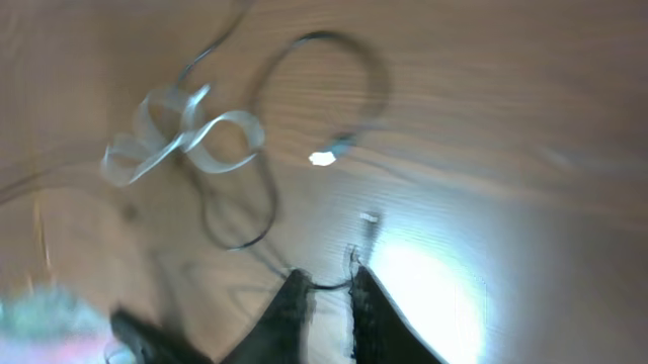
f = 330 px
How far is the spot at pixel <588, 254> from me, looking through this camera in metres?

0.265 meters.

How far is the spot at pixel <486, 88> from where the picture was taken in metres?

0.282 meters.

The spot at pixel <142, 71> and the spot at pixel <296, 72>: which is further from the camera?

The spot at pixel <142, 71>.

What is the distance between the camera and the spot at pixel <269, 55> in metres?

0.391 meters.

